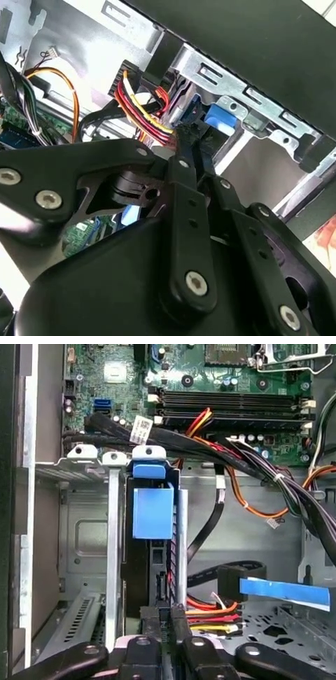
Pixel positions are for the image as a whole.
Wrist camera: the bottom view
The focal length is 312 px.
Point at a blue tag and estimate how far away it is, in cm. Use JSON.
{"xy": [284, 594], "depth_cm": 12.0}
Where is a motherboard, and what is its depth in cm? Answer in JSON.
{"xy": [208, 350], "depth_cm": 30.3}
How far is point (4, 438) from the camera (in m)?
0.142
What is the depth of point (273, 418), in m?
0.297
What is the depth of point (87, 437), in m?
0.251
